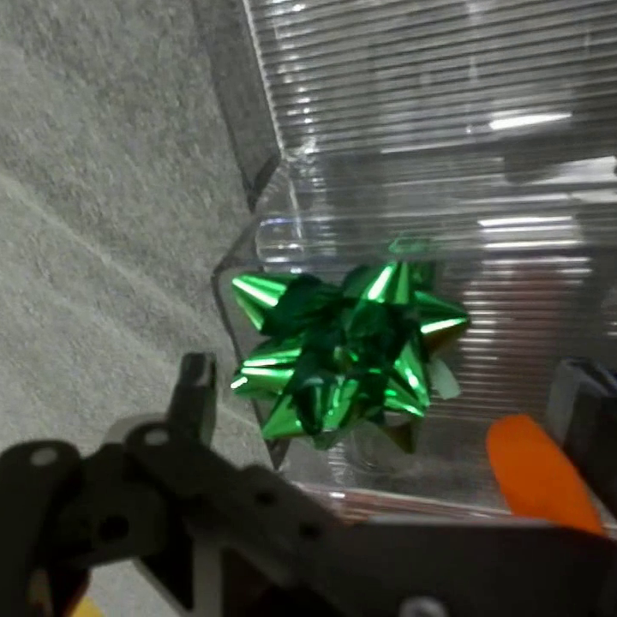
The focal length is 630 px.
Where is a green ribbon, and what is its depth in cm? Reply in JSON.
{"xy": [353, 350], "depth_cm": 16.1}
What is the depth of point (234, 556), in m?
0.093
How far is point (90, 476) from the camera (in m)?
0.111
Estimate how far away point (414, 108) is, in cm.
18.7
